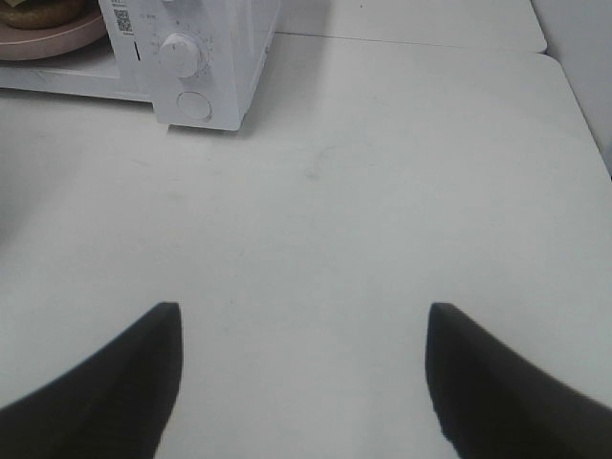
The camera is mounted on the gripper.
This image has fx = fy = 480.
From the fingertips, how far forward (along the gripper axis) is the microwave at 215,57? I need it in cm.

38.1 centimetres

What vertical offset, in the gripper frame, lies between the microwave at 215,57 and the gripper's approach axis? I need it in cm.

up: 4.6 centimetres

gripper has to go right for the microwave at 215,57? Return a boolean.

false

